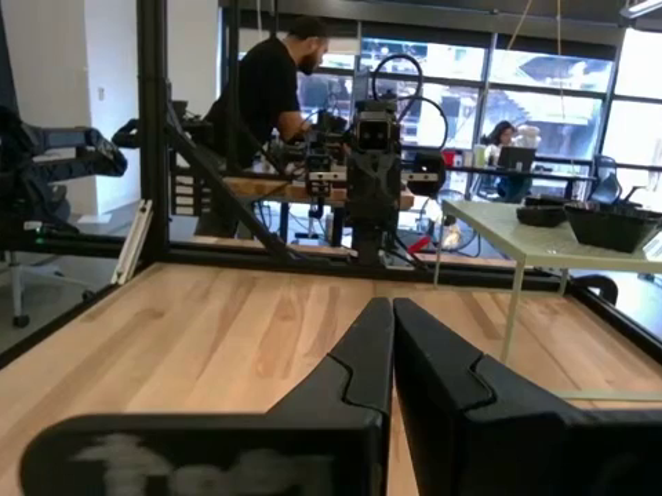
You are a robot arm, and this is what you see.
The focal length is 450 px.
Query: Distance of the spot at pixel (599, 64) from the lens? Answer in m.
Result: 4.447 m or so.
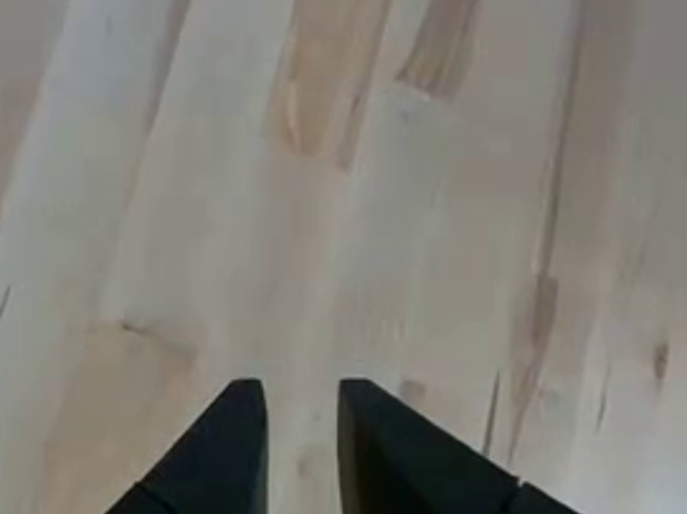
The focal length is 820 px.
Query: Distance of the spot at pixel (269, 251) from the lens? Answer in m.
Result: 0.339 m or so.
